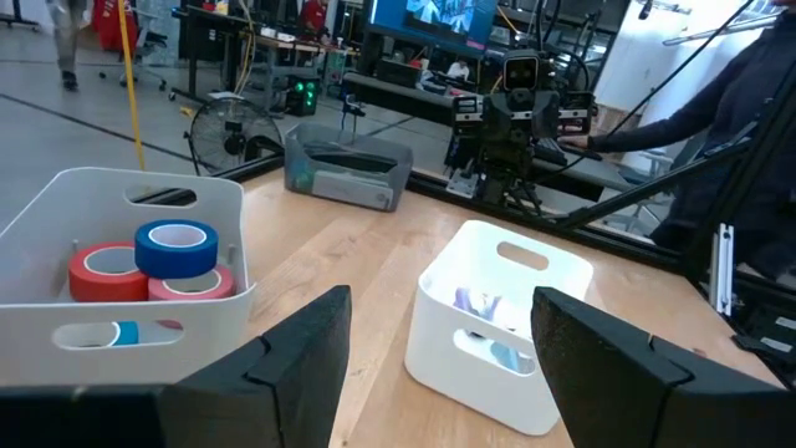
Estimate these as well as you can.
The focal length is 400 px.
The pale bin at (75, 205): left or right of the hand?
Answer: left
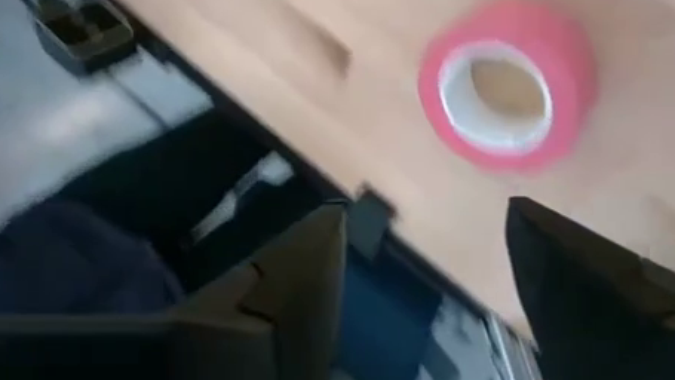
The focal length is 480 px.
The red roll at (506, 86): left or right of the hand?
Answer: right
